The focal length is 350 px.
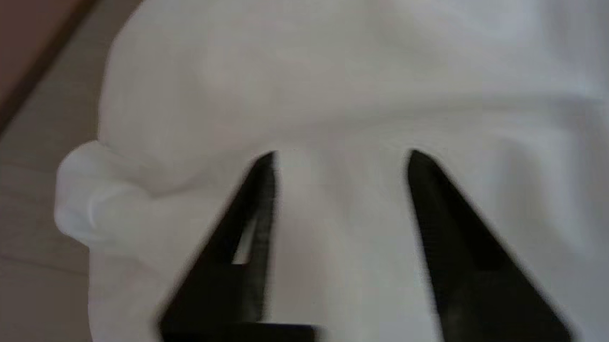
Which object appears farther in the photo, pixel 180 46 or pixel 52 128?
pixel 52 128

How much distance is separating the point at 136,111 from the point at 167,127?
24 mm

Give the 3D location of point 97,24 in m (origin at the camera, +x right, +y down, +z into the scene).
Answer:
(-0.575, -0.407, 0.986)

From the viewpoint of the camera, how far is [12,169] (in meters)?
0.79

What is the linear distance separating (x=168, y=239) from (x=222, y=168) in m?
0.04

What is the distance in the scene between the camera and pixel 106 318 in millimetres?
182

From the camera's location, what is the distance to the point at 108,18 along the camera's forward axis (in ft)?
3.28

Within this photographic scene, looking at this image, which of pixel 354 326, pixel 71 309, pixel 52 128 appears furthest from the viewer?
pixel 52 128

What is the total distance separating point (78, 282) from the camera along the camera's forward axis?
2.263 feet

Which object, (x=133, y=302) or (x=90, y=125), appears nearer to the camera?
(x=133, y=302)

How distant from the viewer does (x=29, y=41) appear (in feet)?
2.86

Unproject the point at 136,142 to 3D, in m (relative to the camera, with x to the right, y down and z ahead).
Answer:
(-0.082, -0.014, 0.172)

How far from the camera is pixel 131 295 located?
176 millimetres

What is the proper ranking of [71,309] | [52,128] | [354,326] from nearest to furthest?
[354,326] → [71,309] → [52,128]

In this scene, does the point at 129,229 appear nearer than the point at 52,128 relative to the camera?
Yes

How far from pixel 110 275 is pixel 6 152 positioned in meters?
0.85

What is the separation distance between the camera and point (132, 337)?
0.17 metres

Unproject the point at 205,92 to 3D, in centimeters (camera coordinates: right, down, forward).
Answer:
(-4.3, -3.4, 15.4)

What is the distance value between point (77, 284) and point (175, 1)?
716mm

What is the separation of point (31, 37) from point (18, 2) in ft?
0.26

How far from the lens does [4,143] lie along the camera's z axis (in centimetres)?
81.3

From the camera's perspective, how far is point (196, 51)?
0.525 feet

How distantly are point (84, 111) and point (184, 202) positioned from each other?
0.86m
